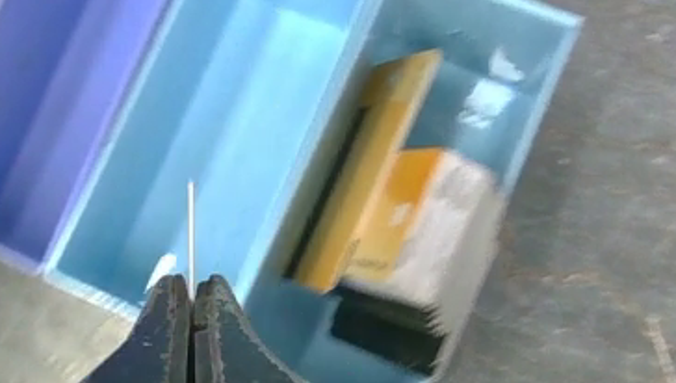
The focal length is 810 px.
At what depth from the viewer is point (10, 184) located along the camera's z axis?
380mm

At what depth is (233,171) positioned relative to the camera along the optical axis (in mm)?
375

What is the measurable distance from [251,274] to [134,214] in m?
0.089

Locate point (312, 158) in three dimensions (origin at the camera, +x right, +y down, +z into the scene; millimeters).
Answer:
(-11, -12, 308)

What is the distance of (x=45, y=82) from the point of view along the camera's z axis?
0.384 metres

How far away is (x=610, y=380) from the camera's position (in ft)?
1.183

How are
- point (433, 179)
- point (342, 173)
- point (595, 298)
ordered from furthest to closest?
1. point (595, 298)
2. point (342, 173)
3. point (433, 179)

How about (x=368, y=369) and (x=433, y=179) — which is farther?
(x=368, y=369)

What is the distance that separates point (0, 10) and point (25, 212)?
4.01 inches

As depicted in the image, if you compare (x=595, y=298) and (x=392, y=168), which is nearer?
(x=392, y=168)

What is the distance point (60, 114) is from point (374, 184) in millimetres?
169

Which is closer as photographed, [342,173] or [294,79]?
[342,173]

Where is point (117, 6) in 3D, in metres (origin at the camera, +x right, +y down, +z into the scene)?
(-0.112, -0.095, 0.399)

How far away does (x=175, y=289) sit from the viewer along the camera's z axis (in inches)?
5.21

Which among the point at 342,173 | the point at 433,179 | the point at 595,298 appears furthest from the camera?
the point at 595,298

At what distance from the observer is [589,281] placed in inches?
14.55

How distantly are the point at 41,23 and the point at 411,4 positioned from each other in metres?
0.170

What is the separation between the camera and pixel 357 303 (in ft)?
1.035

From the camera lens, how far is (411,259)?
29.3 cm

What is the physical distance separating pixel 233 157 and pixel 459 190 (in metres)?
0.123

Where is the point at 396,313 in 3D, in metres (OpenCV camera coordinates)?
(0.020, 0.045, 0.301)

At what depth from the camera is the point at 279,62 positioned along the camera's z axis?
1.267 ft
